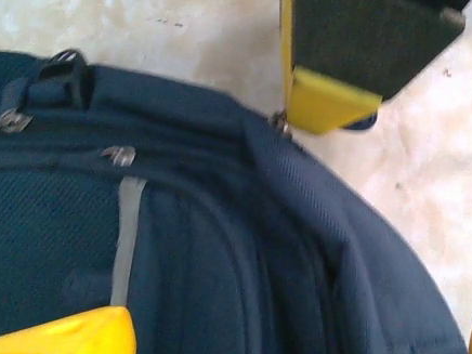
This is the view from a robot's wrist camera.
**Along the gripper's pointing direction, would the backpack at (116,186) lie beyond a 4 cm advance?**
Yes

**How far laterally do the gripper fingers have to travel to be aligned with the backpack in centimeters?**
Left: 7.1 cm

